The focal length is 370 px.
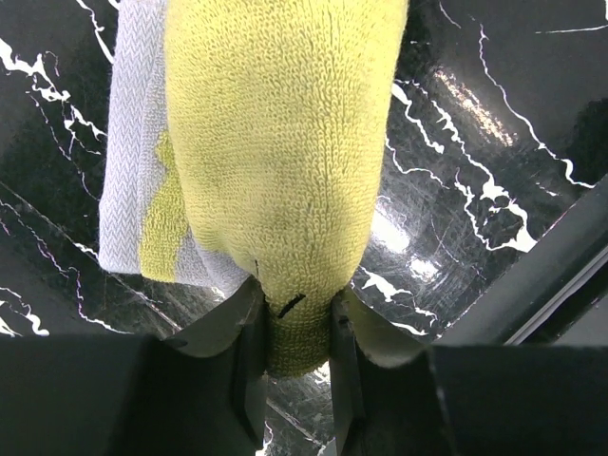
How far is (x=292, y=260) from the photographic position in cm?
10.6

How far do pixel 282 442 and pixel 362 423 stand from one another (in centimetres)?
13.7

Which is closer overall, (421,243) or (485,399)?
(485,399)

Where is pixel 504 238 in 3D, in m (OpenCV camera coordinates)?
(0.092, 0.003, 0.169)

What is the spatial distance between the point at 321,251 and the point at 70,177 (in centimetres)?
11.8

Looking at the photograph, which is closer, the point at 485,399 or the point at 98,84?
the point at 485,399

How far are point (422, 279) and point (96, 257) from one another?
146 millimetres

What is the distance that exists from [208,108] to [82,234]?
0.093 m

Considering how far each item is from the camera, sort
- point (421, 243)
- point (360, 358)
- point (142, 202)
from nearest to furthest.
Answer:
point (360, 358) < point (142, 202) < point (421, 243)

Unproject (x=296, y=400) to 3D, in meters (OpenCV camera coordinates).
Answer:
(-0.004, 0.082, 0.179)

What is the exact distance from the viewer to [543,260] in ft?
0.569

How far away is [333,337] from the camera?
0.364 feet

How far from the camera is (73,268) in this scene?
161 millimetres

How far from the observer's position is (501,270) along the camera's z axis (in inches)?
6.78

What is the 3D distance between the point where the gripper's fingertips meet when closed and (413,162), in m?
0.070

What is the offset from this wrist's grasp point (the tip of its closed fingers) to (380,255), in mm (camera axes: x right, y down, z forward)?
(36, -9, 19)

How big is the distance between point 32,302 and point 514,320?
225 millimetres

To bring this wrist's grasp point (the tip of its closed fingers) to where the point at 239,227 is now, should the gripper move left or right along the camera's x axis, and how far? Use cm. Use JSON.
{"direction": "left", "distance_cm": 1.8}

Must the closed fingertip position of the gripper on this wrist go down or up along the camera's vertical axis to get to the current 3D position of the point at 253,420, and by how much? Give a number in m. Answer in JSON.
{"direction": "down", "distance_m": 0.026}

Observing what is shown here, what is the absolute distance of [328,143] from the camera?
100 mm

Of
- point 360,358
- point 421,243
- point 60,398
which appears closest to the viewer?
point 60,398

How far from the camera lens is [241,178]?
109 millimetres

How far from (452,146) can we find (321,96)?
0.087 metres

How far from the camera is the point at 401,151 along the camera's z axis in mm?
160

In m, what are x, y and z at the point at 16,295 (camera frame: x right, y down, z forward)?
(-0.128, 0.029, 0.163)

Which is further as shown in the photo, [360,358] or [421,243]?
[421,243]

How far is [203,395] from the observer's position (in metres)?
0.051
